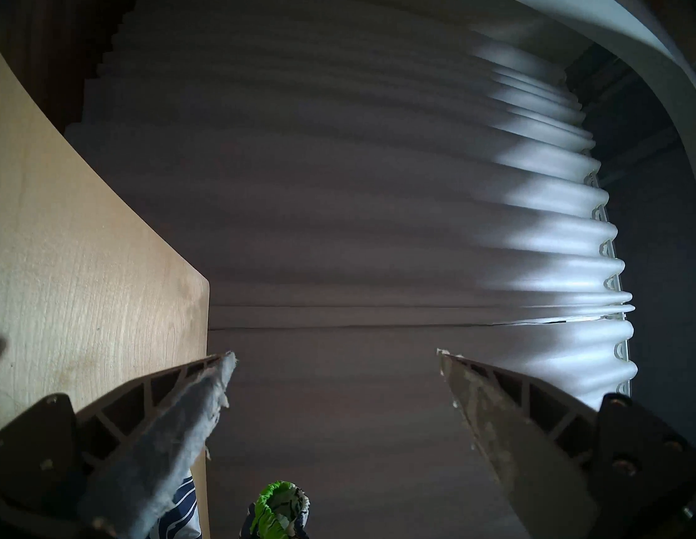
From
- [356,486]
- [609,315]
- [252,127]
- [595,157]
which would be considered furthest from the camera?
[595,157]

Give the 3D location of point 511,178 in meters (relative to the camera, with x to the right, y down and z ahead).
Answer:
(0.819, -0.458, 1.455)

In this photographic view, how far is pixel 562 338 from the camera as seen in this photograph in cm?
136.1

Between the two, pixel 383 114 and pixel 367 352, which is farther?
pixel 383 114

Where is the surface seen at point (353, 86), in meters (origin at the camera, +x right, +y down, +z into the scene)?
(0.026, -0.825, 1.316)

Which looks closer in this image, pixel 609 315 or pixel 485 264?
pixel 485 264

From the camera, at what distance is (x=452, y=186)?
134.4 cm

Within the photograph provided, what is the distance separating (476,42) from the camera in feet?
5.465

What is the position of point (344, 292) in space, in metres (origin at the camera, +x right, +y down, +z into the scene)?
(-0.013, 0.083, 1.106)

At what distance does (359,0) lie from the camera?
150.2cm

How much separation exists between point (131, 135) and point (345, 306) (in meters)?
1.030

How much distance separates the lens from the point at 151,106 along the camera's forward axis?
106.0cm

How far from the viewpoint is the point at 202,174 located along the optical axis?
3.464 feet

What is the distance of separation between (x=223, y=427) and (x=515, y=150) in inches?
71.47

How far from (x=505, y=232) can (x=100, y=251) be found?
1.504 m

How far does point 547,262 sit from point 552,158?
64.6cm

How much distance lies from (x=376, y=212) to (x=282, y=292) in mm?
487

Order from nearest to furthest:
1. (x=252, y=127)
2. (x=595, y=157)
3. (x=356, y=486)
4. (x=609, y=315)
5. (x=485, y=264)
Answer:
(x=356, y=486) → (x=252, y=127) → (x=485, y=264) → (x=609, y=315) → (x=595, y=157)

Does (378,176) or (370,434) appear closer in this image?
(370,434)

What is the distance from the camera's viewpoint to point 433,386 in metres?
1.138

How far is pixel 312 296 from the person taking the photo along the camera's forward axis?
1076mm

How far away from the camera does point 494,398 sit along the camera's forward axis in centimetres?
7.9

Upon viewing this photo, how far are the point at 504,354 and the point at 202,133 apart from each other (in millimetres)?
1521
